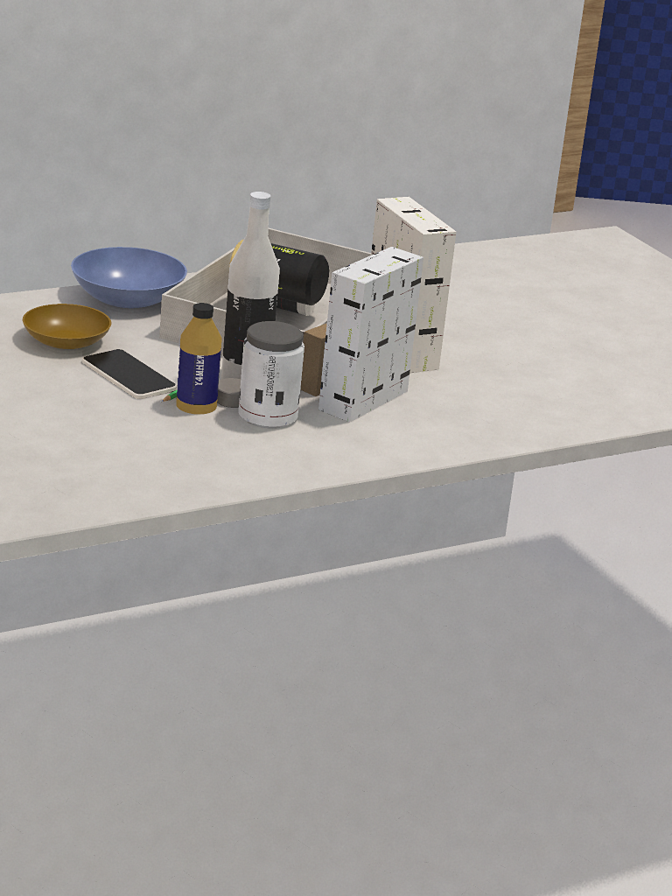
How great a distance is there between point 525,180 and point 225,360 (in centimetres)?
117.7

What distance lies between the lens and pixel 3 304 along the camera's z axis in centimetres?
336.0

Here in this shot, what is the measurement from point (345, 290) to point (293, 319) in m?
0.410

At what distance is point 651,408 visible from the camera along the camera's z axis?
3.232 metres

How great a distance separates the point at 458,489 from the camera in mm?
4391

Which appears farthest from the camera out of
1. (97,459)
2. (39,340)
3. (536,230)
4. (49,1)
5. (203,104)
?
(536,230)

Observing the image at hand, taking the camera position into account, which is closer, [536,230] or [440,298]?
[440,298]

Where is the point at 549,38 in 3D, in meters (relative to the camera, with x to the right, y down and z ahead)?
(0.413, -0.794, 3.991)

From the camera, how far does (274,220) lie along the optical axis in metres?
3.867

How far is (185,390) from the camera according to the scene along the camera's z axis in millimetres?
3048

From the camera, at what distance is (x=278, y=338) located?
299.3 centimetres

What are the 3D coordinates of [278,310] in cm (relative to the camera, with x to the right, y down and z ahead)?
(-9.6, -23.0, 344.1)

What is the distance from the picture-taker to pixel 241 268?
307.6cm

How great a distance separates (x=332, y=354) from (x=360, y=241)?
96.0 cm

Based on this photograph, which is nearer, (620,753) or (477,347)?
(477,347)

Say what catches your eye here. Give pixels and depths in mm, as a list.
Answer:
- bowl (128, 275): 3486 mm
- bottle (199, 363): 3023 mm

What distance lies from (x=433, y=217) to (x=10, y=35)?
80.4 cm

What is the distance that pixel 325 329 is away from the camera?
3143 millimetres
